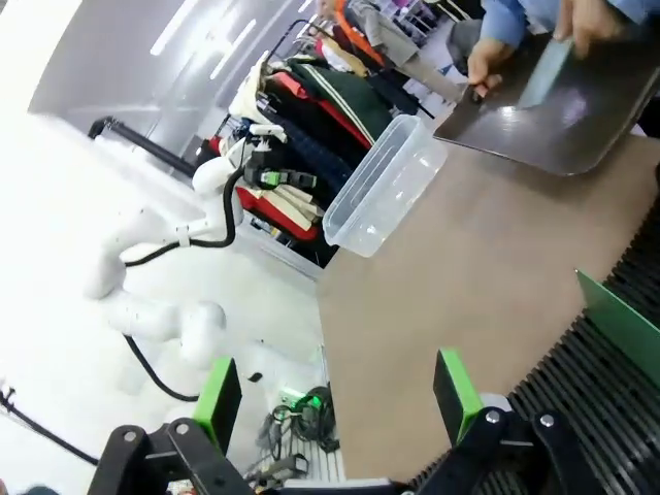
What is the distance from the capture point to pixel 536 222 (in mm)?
421

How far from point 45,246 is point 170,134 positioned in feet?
10.898

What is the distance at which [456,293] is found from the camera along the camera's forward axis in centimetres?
49.9

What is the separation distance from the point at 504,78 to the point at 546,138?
236 mm

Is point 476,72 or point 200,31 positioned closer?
point 476,72

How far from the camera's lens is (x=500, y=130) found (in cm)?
48.2

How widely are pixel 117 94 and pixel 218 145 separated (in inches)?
58.03

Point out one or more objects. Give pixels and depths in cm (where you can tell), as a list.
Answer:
- PCB (545, 72)
- rack (609, 413): 20.7 cm

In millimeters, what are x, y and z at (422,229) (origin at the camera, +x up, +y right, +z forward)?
(49, 172, 687)

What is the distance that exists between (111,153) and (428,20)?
18.297 feet

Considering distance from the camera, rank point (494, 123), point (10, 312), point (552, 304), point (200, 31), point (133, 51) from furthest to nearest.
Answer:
1. point (200, 31)
2. point (133, 51)
3. point (10, 312)
4. point (494, 123)
5. point (552, 304)

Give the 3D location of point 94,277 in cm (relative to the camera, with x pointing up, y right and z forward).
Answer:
(-5.6, -58.6, 79.8)

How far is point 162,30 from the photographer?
8.390 feet

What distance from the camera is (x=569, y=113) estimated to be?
1.170ft

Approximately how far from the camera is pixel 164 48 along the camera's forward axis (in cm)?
285.6

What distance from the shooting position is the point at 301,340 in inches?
87.96

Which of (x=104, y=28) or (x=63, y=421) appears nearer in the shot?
(x=104, y=28)

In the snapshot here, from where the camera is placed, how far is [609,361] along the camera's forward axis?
0.755 ft
